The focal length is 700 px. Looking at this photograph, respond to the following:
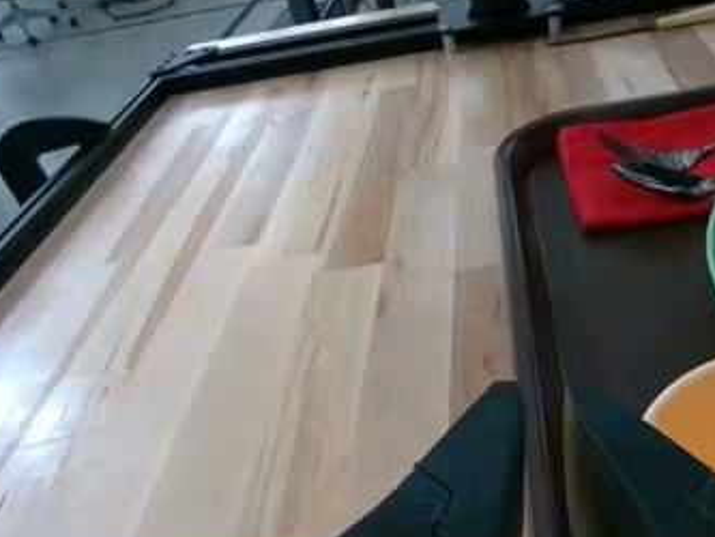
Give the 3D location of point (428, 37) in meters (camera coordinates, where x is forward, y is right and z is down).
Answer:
(0.740, 0.077, -0.242)

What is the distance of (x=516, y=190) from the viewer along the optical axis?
43.8 cm

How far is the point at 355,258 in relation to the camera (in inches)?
17.51

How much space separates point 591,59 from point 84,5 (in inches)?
203.84

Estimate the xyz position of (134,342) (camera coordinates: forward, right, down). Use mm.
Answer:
(437, -128, 44)

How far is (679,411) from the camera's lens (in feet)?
0.547

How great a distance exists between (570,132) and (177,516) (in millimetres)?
339

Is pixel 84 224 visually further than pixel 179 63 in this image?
No

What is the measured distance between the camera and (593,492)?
3.33 inches

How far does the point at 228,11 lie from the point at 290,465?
433.7 cm

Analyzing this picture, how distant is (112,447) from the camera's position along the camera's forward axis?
363mm

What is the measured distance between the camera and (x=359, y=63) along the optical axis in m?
0.762

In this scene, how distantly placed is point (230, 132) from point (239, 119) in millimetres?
27

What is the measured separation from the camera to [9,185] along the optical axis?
67.4 centimetres

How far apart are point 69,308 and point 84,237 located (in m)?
0.102

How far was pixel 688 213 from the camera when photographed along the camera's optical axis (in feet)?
1.222

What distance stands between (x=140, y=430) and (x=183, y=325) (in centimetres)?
8.5

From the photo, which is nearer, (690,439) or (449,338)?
(690,439)

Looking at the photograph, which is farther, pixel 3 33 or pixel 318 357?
pixel 3 33

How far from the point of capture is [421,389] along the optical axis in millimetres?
332

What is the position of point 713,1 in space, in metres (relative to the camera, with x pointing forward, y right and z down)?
(0.662, 0.361, -0.274)

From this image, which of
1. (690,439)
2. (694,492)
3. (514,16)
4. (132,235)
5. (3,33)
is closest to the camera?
(694,492)

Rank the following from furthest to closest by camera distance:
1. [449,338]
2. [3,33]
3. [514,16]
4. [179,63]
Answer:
[3,33] → [179,63] → [514,16] → [449,338]
